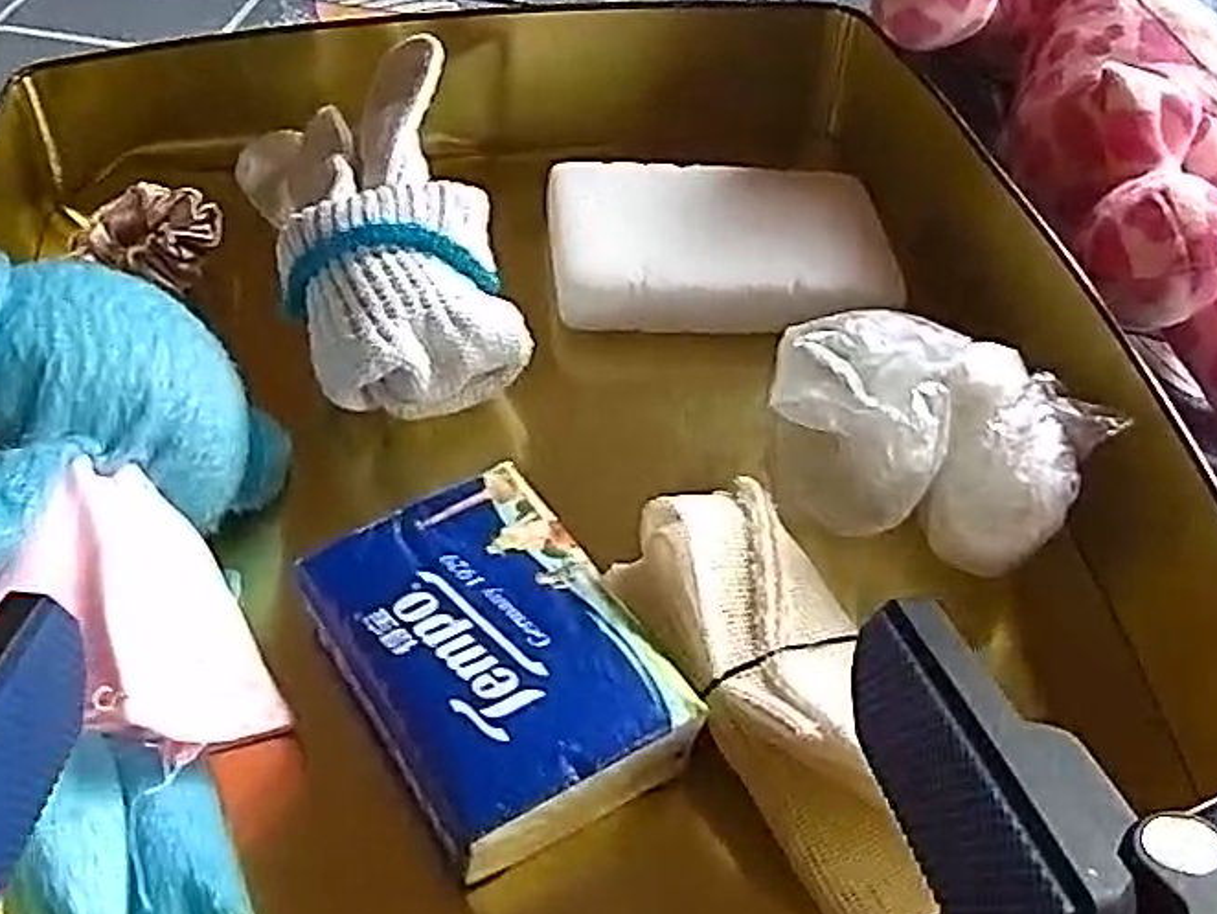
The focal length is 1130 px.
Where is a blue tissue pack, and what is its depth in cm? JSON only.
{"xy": [510, 692], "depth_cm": 20.0}
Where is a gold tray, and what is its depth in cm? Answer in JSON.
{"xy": [1142, 633], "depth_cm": 22.3}
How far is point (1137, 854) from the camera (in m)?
0.067
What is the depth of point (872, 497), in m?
0.231
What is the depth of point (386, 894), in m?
0.196
